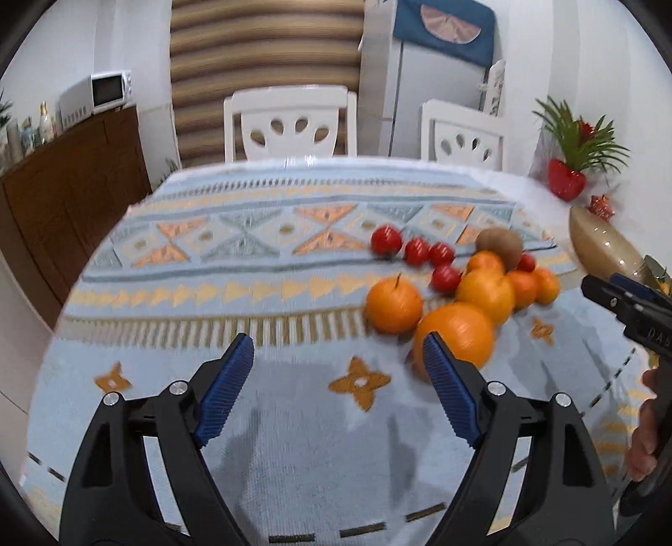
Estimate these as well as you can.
* **the red tomato at (386, 240) width estimate:** 1.3 in
* **the kiwi depth estimate:** 9.7 in
* **depth to the patterned cloth:** 5.2 in
